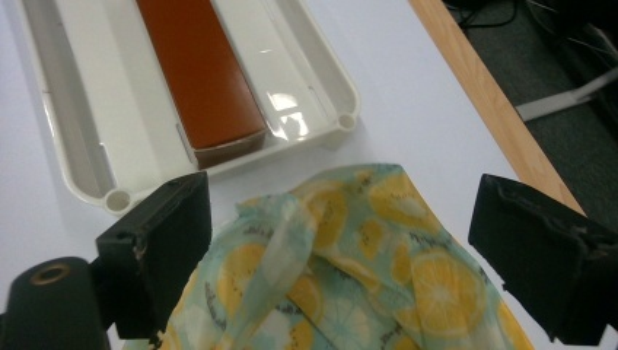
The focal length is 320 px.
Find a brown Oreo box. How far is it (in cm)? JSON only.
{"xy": [198, 75], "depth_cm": 20.1}
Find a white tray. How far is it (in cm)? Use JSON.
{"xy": [75, 110], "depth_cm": 22.5}
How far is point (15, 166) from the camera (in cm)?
21.2
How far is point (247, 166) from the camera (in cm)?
22.4
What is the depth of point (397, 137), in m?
0.295
